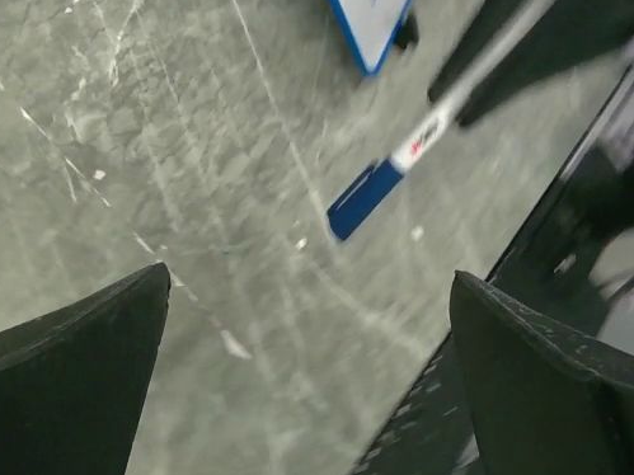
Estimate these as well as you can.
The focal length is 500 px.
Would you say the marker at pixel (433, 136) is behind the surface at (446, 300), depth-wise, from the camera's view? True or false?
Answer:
false
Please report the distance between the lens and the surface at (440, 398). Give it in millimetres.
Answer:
377 mm
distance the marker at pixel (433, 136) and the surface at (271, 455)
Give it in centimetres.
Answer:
22.8 cm
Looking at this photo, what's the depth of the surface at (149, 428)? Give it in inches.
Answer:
11.5 in
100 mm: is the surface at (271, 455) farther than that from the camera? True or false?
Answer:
true
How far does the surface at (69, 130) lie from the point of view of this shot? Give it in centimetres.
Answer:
31.6 cm
